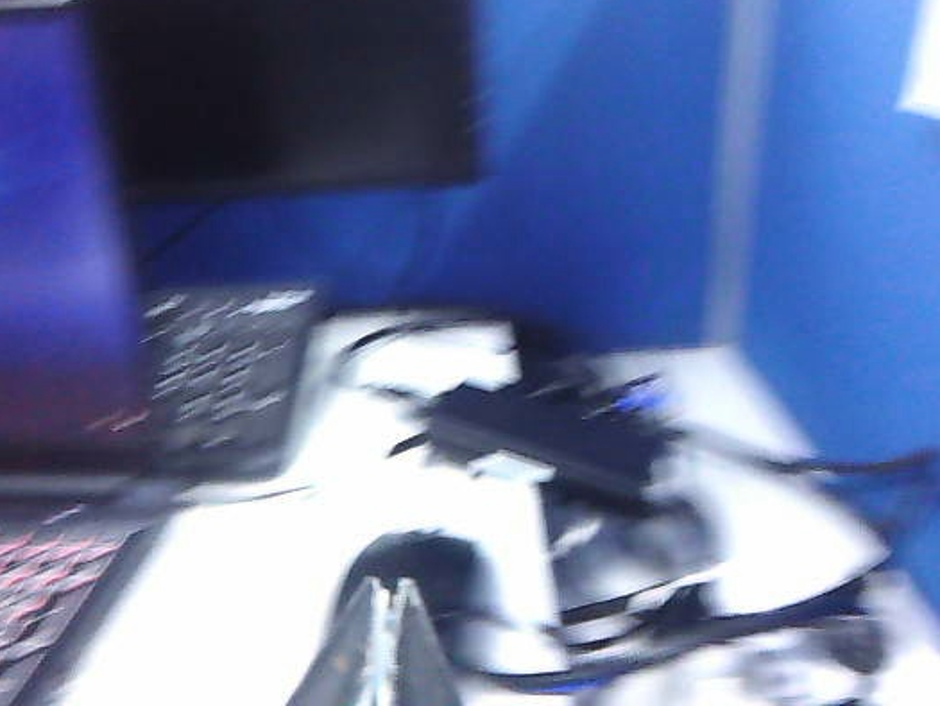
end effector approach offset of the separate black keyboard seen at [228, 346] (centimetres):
34.2
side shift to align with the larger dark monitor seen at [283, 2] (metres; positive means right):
-0.099
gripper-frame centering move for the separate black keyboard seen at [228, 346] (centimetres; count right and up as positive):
-14.4, -22.1
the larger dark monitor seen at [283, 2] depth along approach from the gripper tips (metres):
0.402
